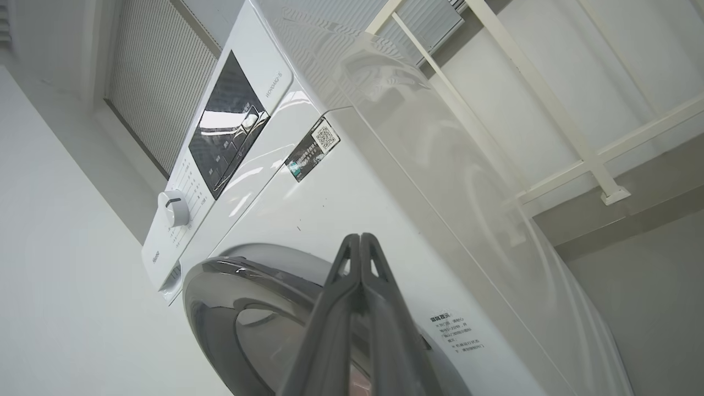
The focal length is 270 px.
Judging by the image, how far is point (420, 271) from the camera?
20.4 cm
